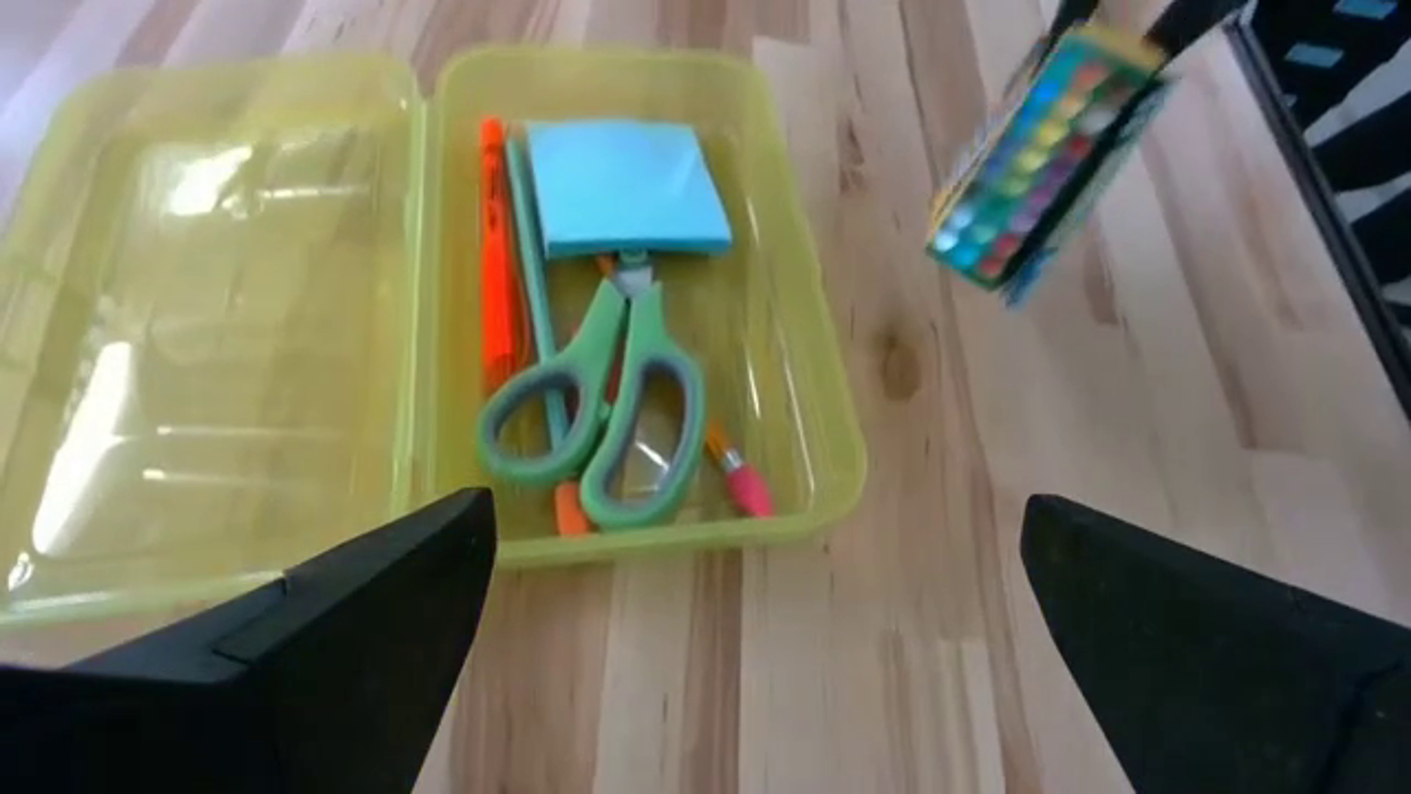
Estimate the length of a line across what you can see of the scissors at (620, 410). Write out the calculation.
Real size ≈ 6.5 cm
Edges: (557, 353), (691, 475)
Size in the image = √((691 - 557)² + (475 - 353)²) = 181 px
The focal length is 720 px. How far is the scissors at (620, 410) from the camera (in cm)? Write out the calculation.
Depth = focal length · real size / size in the image = 720 · 6.5 / 181 = 25.9 cm
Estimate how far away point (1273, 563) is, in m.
0.28
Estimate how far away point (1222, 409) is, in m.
0.32
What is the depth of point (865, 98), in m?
0.38
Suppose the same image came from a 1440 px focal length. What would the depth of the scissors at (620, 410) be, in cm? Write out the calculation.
Depth = focal length · real size / size in the image = 1440 · 6.5 / 181 = 51.7 cm
